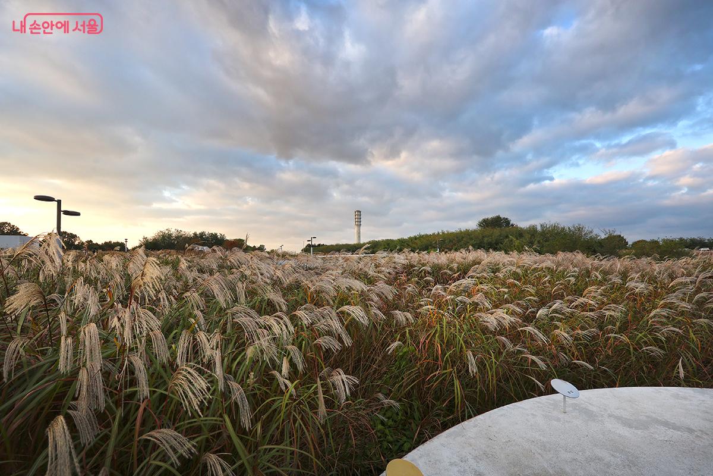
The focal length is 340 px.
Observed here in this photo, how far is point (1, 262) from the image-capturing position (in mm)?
2551

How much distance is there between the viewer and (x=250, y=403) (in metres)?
2.30

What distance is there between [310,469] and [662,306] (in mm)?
5954

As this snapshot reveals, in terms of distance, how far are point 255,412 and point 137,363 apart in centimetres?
90

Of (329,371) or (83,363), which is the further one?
(329,371)

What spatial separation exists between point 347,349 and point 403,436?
917 millimetres

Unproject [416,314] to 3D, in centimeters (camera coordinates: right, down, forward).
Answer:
(81, 104, 463)

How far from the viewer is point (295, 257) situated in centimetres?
988

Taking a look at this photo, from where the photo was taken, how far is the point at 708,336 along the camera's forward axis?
470cm

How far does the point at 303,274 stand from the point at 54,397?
9.70ft

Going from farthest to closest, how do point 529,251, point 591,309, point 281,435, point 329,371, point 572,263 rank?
point 529,251 > point 572,263 > point 591,309 > point 329,371 > point 281,435

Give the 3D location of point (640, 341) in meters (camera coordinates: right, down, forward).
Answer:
(3.57, 1.30, 4.27)

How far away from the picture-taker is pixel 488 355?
3395mm

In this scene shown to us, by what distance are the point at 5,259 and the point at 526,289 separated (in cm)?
688

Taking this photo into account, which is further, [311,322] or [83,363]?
[311,322]

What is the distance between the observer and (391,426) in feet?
9.65

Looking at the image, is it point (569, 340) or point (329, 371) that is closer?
point (329, 371)

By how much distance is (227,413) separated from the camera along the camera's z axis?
216 cm

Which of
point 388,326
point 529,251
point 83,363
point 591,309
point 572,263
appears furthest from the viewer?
point 529,251

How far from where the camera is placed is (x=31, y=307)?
2887mm

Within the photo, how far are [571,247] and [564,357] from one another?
16.8 meters

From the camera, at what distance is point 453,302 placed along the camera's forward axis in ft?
16.2

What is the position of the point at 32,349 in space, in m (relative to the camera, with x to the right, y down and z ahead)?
(-2.08, 0.72, 2.19)
